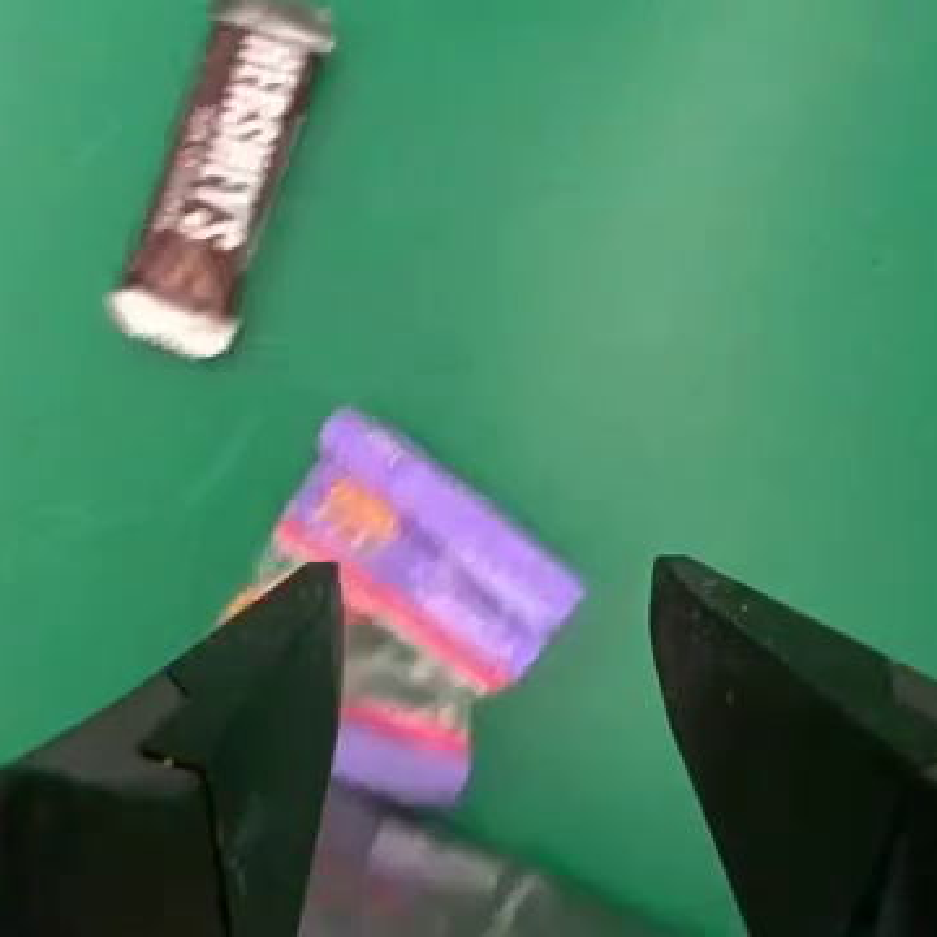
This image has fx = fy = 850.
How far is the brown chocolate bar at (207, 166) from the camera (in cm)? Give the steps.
Physical size ≈ 2.5 cm
Edge pixels: (172, 153), (272, 190)
Size in the image = √((272 - 172)² + (190 - 153)²) = 107 px
Distance = focal length · physical size / size in the image = 850 · 2.5 / 107 = 19.9 cm
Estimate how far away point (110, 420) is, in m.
0.210
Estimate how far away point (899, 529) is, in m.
0.207
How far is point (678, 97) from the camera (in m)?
0.208
